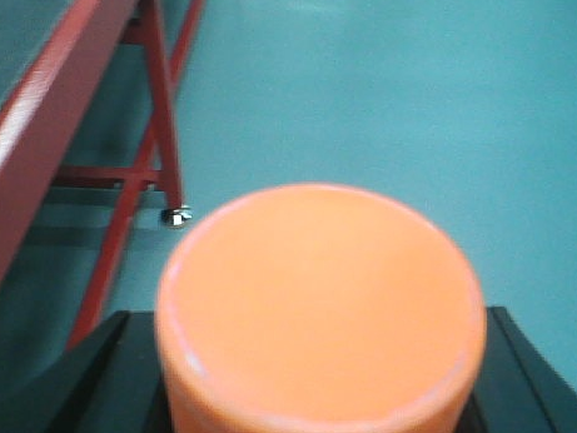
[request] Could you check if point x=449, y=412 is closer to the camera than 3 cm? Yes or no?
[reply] No
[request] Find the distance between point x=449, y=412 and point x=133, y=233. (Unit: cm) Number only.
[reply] 155.3
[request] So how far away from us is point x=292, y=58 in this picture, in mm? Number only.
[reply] 2180
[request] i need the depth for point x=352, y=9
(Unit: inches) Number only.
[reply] 95.3
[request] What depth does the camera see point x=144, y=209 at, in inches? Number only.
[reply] 64.8
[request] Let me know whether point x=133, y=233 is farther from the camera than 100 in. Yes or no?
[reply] No
